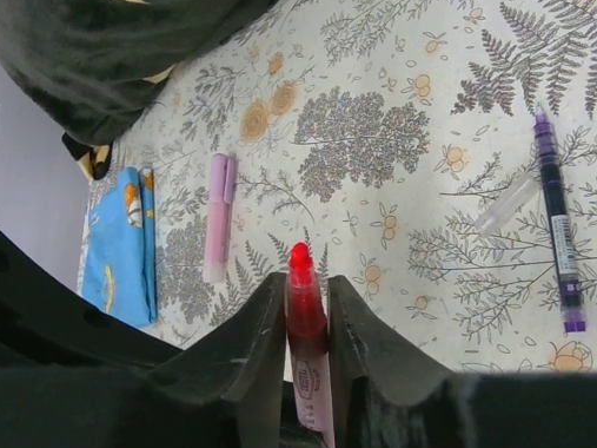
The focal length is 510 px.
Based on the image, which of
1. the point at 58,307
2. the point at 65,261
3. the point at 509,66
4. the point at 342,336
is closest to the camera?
the point at 342,336

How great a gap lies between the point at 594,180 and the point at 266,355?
22.5 cm

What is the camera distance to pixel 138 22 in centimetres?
45.4

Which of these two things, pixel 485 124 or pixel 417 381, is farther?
pixel 485 124

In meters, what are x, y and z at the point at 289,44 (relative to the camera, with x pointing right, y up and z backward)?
(-0.008, 0.158, -0.447)

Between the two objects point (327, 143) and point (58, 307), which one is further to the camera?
point (327, 143)

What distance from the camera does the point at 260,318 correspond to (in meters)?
0.107

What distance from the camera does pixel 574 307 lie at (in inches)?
9.62

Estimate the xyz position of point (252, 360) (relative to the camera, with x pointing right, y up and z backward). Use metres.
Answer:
(-0.008, -0.023, -0.086)

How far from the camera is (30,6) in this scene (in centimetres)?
45.5

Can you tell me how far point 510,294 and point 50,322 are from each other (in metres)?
0.227

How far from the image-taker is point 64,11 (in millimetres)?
449

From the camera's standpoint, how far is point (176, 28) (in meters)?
0.467

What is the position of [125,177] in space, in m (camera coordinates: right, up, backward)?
(-0.195, 0.052, -0.579)

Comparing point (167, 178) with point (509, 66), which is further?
point (167, 178)

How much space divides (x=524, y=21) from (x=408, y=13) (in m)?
0.089

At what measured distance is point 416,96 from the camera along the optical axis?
34.0 cm

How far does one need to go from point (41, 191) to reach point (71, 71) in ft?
0.933

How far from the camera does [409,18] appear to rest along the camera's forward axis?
1.163 ft

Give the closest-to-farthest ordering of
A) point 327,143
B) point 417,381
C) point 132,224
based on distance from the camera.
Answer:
point 417,381 < point 327,143 < point 132,224

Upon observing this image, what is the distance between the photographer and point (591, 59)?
0.857 ft

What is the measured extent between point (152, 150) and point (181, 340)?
23.3cm

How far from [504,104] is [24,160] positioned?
0.671m
